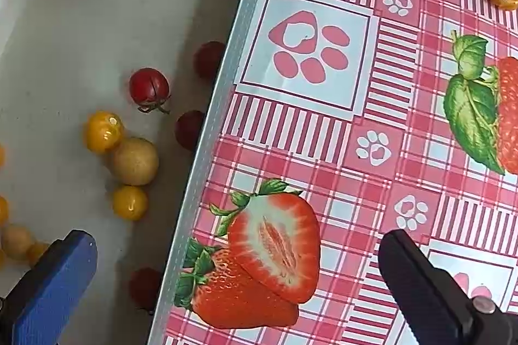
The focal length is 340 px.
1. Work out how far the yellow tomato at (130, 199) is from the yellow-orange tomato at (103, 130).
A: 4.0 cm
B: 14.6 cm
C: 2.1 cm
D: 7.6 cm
A
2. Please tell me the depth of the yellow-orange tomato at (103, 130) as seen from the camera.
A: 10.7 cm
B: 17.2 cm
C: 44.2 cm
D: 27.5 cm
B
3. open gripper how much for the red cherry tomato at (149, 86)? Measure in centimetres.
2.2 cm
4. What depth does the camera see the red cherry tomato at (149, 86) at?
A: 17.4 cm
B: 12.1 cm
A
